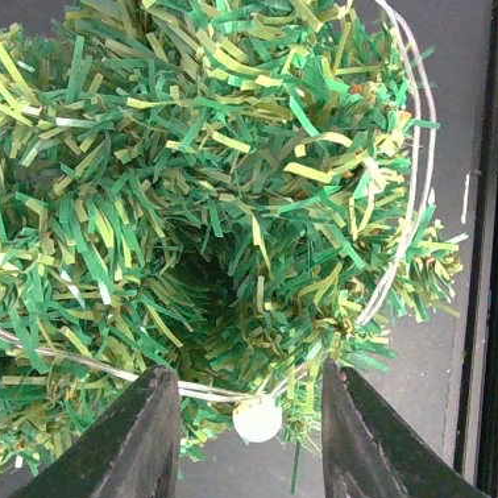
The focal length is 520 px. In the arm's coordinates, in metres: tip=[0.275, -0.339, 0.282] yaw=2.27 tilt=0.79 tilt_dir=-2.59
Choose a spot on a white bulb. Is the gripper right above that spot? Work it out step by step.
White bulb: at (258, 418)
Spot straight below the gripper: (225, 392)
Offset right in the picture ≈ 0.012 m
Offset up in the picture ≈ -0.007 m
Picture right, in the arm's axes = (cos(yaw), sin(yaw)) = (cos(2.27), sin(2.27)) = (-0.644, 0.765)
Picture up, in the arm's axes = (-sin(yaw), cos(yaw)) = (-0.765, -0.644)
Move = offset right × picture right + offset up × picture up = 0.012 × (-0.644, 0.765) + (-0.007) × (-0.765, -0.644) = (-0.002, 0.014) m
New position = tip + move = (0.275, -0.339) + (-0.002, 0.014) = (0.273, -0.325) m
Distance to move = √((-0.002)² + 0.014²) = 0.014 m
Lined up (within 0.02 m)? 0.014 < 0.02, so yes
